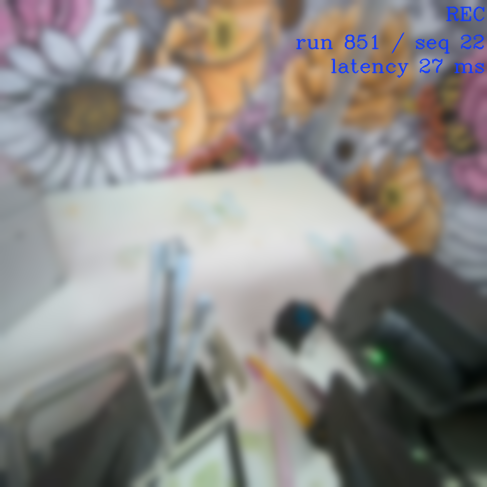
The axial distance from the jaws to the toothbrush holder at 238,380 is 9 cm.
